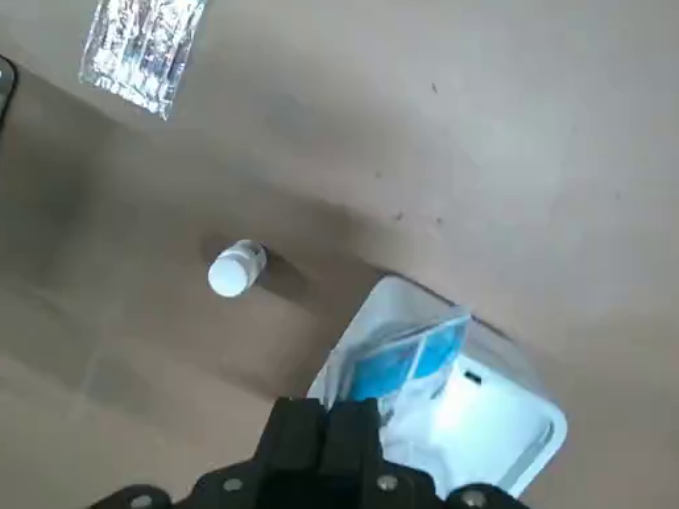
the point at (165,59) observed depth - 39.6 cm
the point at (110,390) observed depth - 47.8 cm
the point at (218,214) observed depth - 42.5 cm
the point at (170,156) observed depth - 41.6 cm
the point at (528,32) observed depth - 36.9 cm
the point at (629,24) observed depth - 36.1 cm
